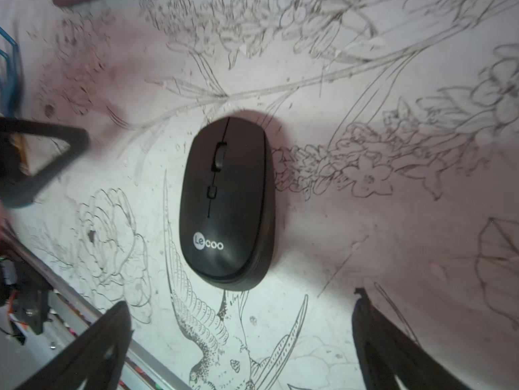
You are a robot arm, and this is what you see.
- How wide is the black mouse located at (226, 216), for grasping purposes? (in mm) Number only.
= 58
- So how far away from us is the black mouse located at (226, 216) in this picture? (in mm) Number only.
= 122
